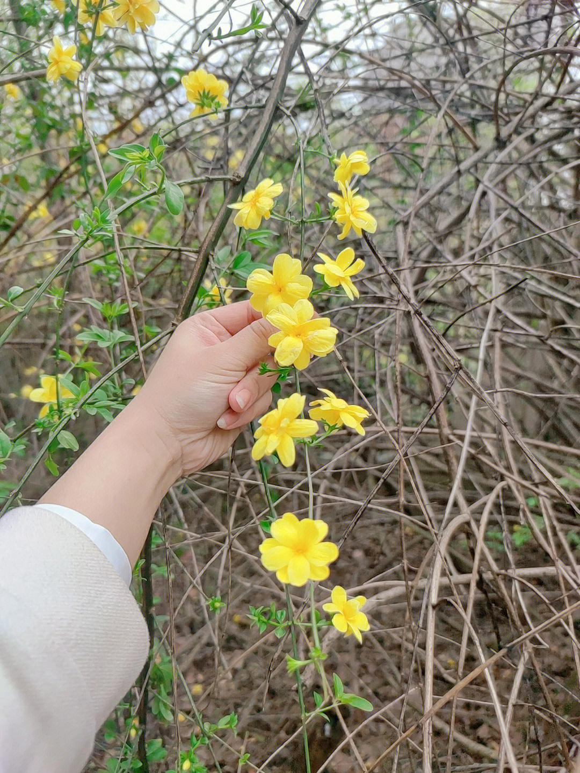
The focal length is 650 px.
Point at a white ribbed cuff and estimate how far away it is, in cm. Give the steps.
Position in the image: (96, 538)
Opposite edges: (42, 504), (132, 573)
Size in pixels = √((132 − 42)² + (573 − 504)²) = 113 px
Real size ≈ 7.5 cm
Depth = focal length × real size ÷ size in pixels = 650 × 7.5 ÷ 113 = 43.1 cm
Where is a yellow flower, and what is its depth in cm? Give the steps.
Position in the image: (298, 549)
Opposite edges: (264, 540), (334, 560)
Size in pixels = √((334 − 264)² + (560 − 540)²) = 73 px
Real size ≈ 4.4 cm
Depth = focal length × real size ÷ size in pixels = 650 × 4.4 ÷ 73 = 39.2 cm
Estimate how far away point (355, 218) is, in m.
0.476
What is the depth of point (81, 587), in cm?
39.6
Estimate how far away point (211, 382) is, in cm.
49.3
